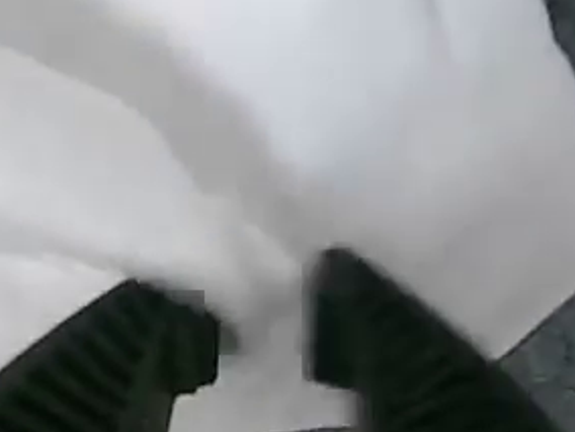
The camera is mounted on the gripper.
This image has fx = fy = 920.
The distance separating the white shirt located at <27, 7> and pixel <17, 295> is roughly 46 mm.
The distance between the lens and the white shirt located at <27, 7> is 125 mm.
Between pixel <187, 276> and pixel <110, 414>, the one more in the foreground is pixel <110, 414>.
